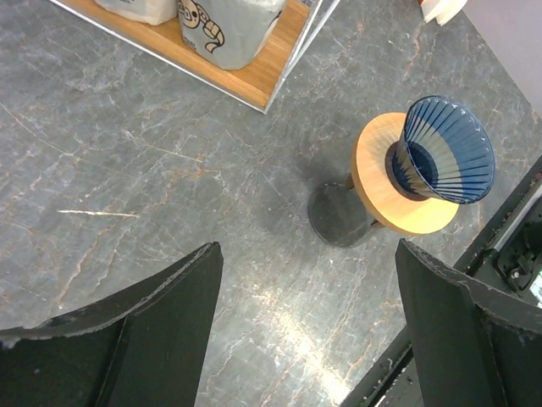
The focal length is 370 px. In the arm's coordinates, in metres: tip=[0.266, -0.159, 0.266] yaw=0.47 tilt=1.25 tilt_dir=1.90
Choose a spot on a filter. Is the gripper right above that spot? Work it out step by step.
Filter: pixel (443, 158)
Spot straight below the gripper: (214, 301)
Error right in the picture ≈ 0.179 m
Error up in the picture ≈ 0.123 m
Picture right, in the arm's axes = (cos(yaw), sin(yaw)) = (cos(0.47), sin(0.47)) = (0.892, 0.453)
Picture up, in the arm's axes = (-sin(yaw), cos(yaw)) = (-0.453, 0.892)
Move = error right × picture right + error up × picture up = 0.179 × (0.892, 0.453) + 0.123 × (-0.453, 0.892) = (0.104, 0.191) m
Goal = tip + move = (0.266, -0.159) + (0.104, 0.191) = (0.370, 0.032) m
Length of the move = √(0.104² + 0.191²) = 0.217 m
Lined up (within 0.02 m)? 0.217 ≥ 0.02, so no
